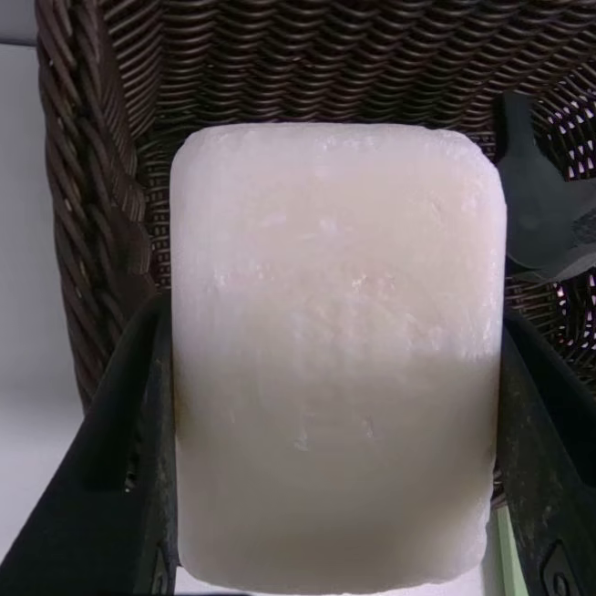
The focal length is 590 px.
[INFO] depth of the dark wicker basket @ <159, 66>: 22.3cm
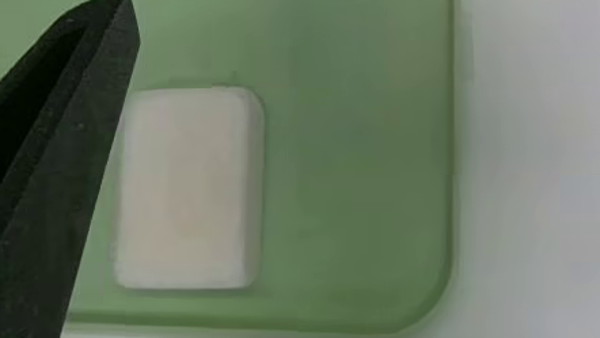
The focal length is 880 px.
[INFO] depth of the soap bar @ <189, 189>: 37.3cm
